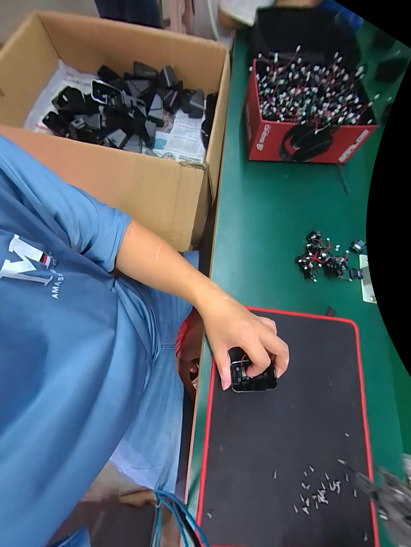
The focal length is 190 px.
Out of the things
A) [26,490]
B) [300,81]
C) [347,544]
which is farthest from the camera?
[300,81]

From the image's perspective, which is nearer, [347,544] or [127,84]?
[347,544]

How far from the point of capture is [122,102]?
50.2 cm

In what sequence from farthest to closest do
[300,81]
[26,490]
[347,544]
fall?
[300,81] > [347,544] > [26,490]

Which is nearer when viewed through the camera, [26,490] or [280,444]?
[26,490]

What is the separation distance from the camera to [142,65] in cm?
51.3

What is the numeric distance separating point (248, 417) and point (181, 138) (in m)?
0.674

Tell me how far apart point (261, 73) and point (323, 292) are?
0.473 meters

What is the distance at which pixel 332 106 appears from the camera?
413 mm

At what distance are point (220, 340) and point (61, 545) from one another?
263mm

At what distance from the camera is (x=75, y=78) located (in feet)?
1.770

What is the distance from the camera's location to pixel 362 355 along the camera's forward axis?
0.344 meters

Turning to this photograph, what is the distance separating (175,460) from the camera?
41.4 centimetres

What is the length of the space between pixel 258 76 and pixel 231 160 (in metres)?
0.166

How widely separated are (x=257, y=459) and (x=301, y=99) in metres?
0.662

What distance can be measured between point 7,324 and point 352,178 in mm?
661

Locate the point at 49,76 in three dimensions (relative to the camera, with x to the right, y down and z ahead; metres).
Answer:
(-0.451, -0.570, 0.556)

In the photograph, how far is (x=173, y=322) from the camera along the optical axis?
531mm

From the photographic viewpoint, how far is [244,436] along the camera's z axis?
0.316 meters

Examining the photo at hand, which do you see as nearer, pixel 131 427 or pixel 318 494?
pixel 318 494

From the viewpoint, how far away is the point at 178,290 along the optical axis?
1.130ft

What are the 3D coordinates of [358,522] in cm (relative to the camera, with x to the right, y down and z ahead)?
(22.4, 36.4, 28.1)

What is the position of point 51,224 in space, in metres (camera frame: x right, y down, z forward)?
(-0.172, -0.055, 0.215)
